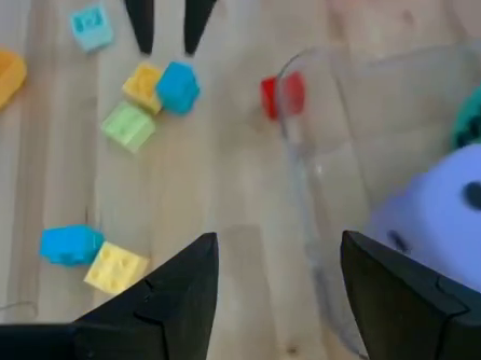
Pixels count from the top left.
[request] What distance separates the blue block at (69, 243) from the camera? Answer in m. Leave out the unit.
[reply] 0.250
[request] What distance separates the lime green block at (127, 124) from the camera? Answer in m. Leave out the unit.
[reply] 0.293
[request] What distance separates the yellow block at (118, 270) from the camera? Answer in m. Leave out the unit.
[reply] 0.251
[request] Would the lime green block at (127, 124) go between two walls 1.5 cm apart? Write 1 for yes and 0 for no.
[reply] 0
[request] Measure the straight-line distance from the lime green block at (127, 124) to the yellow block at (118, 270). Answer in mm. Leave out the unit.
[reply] 120
